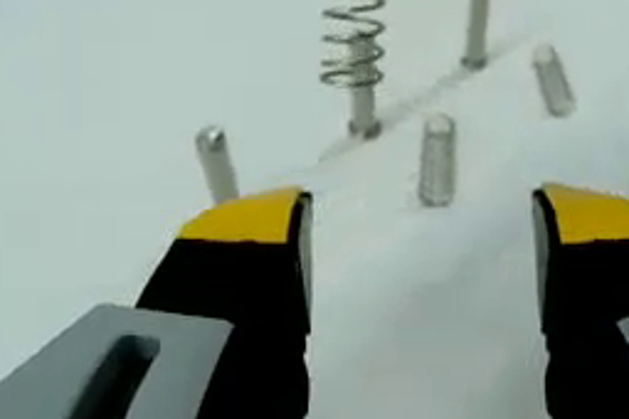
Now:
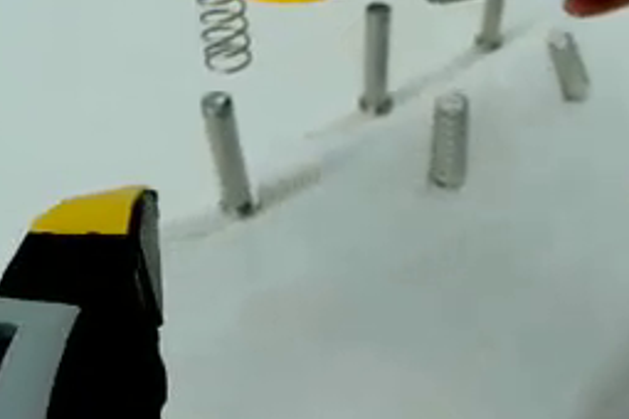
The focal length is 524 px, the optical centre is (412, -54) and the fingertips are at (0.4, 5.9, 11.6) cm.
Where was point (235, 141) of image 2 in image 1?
[229, 173]
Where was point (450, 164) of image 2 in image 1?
[439, 183]
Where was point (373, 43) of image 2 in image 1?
[361, 69]
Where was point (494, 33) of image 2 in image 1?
[479, 52]
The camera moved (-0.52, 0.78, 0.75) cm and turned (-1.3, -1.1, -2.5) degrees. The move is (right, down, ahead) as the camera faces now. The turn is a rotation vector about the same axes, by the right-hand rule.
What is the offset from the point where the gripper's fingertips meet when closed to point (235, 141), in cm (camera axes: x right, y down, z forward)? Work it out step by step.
In image 1: (229, 173)
Lens distortion: too large to triangulate
Depth: about 16.9 cm
Right of the camera: about -6.3 cm
Down from the camera: about 6.9 cm
Offset = (right, down, depth) - fingertips = (-6.3, 6.9, 16.9) - (0.4, 5.9, 11.6) = (-6.7, 1.0, 5.3) cm
Between the fingers? no
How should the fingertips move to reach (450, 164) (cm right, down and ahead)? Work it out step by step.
In image 1: (439, 183)
Lens distortion: too large to triangulate
Depth: about 21.3 cm
Right of the camera: about 1.7 cm
Down from the camera: about 9.5 cm
Offset = (right, down, depth) - fingertips = (1.7, 9.5, 21.3) - (0.4, 5.9, 11.6) = (1.3, 3.6, 9.7) cm
Between the fingers? no
